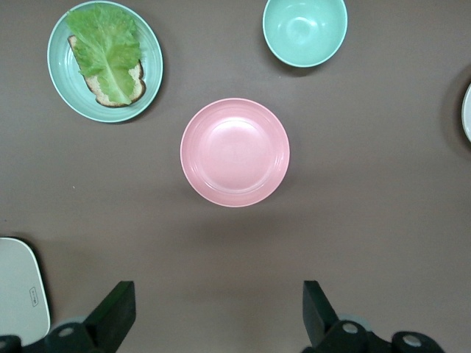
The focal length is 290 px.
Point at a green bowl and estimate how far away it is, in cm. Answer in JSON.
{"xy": [305, 30], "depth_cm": 49.2}
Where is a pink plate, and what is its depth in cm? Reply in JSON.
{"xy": [235, 152], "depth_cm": 53.5}
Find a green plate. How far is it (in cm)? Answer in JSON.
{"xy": [57, 74], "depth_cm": 50.4}
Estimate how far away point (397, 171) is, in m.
0.544
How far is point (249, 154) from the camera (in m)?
0.535
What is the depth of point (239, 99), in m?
0.499
